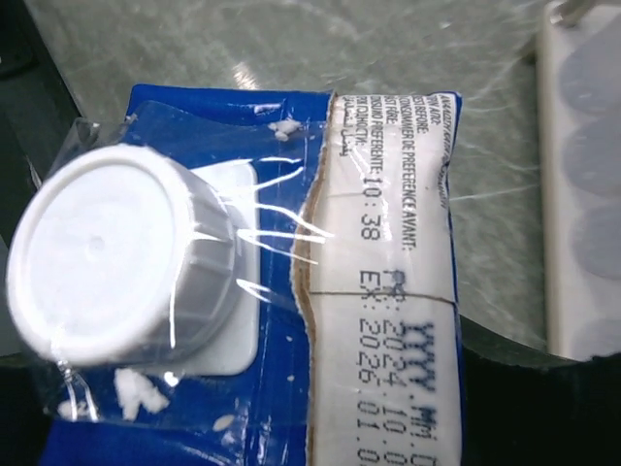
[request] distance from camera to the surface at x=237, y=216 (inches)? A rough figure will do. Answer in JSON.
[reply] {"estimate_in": 3}
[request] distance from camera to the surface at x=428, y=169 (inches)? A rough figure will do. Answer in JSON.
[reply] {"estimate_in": 3}
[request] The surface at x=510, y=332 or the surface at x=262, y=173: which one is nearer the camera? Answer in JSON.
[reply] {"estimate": "surface at x=262, y=173"}
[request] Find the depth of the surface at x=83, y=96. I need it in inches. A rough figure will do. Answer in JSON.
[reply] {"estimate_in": 16}
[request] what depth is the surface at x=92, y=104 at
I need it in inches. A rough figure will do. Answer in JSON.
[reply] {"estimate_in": 16}
